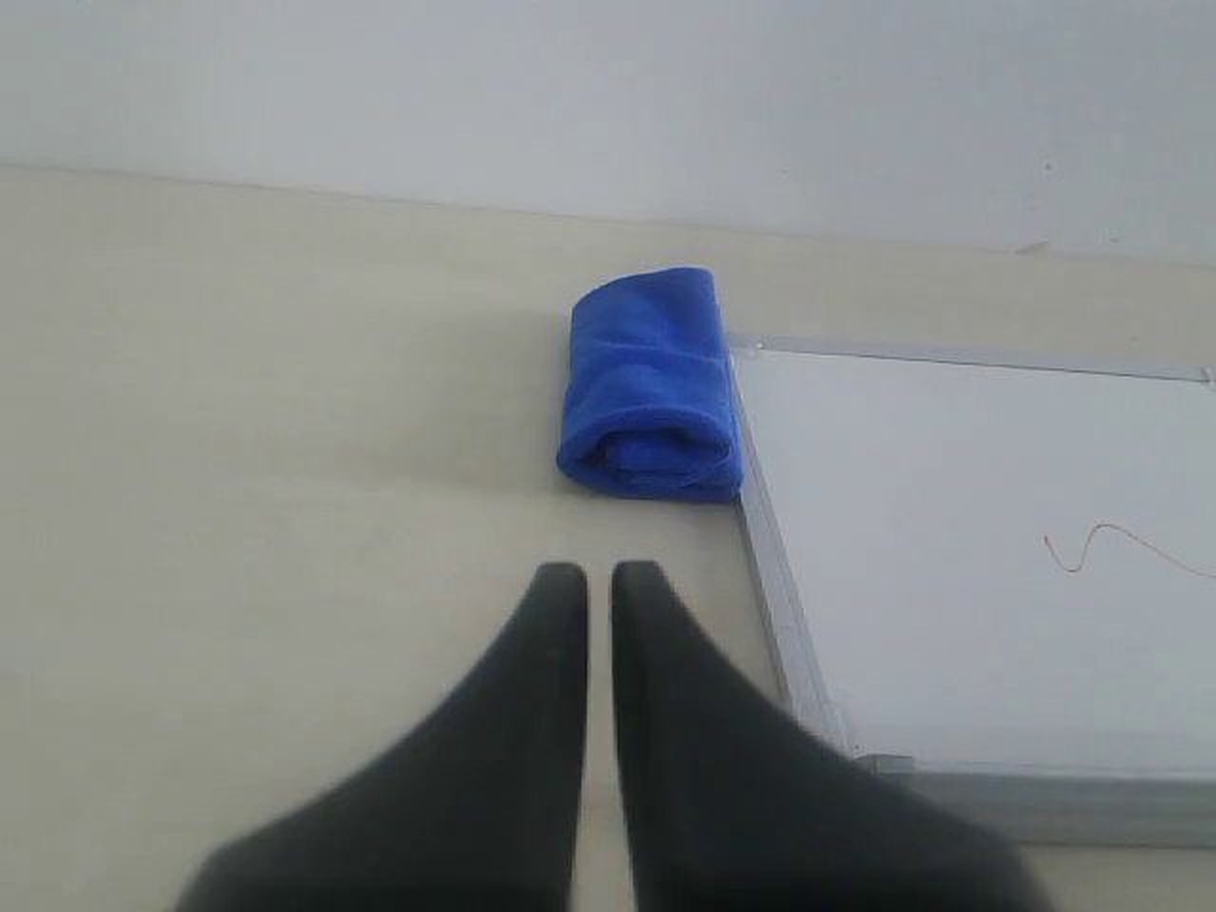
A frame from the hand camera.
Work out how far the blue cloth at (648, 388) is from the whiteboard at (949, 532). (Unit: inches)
Approximately 6.0 in
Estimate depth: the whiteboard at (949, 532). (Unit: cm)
Approximately 42.9 cm
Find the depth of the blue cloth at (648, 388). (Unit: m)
Approximately 0.415 m
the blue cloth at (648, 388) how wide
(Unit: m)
Approximately 0.077 m
